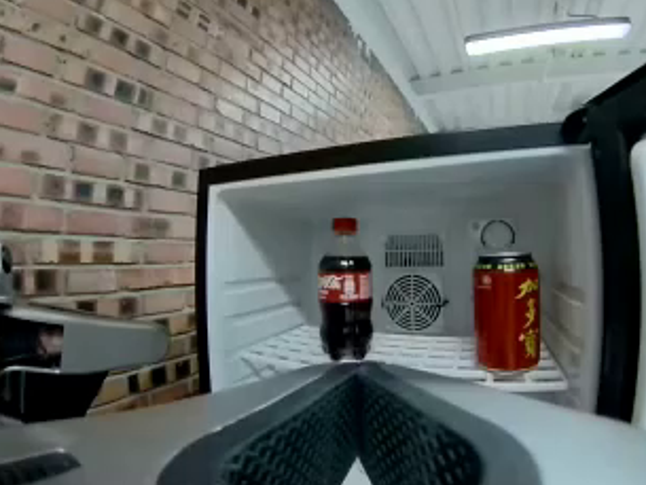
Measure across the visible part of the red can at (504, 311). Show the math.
Actual size ≈ 5.9 cm
Edge pixels: (475, 311), (539, 311)
Size in the image = 539 - 475 = 64 px
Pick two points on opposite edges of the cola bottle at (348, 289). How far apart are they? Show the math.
Actual size ≈ 5.8 cm
Edge pixels: (318, 289), (371, 289)
Size in the image = 371 - 318 = 53 px
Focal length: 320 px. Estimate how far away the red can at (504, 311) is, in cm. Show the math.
Depth = focal length * actual size / size in the image = 320 * 5.9 / 64 = 29.5 cm
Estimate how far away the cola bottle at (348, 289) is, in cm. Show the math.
Depth = focal length * actual size / size in the image = 320 * 5.8 / 53 = 35.0 cm
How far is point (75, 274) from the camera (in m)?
0.489
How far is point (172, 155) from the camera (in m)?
0.712
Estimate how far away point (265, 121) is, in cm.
103.4
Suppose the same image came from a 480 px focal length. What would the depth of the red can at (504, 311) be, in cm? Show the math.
Depth = focal length * actual size / size in the image = 480 * 5.9 / 64 = 44.2 cm
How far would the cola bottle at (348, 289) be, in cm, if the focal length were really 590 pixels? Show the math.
Depth = focal length * actual size / size in the image = 590 * 5.8 / 53 = 64.6 cm
